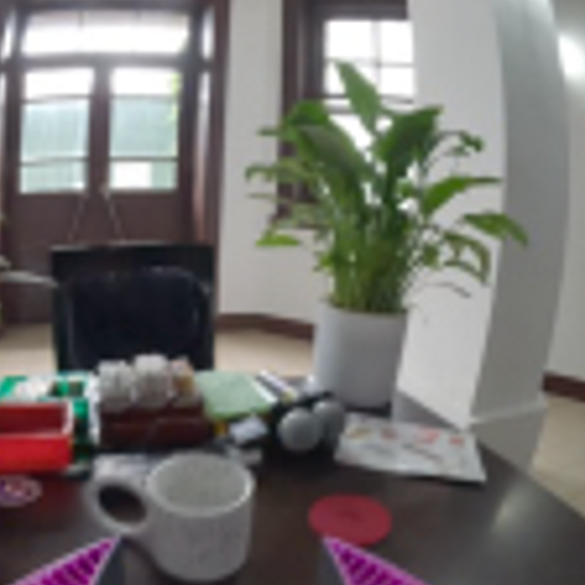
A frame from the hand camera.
Say whether the point at 2,352 sits closer to the lens than the white mug at 185,519 does. no
does the point at 44,33 sit closer to the lens than the point at 190,493 does no
Camera distance of the point at 571,373? approx. 2.97 metres
Depth of the point at 201,60 from the viewer? approx. 3.39 metres
The point at 154,112 is how far from the camera? approx. 3.44 metres
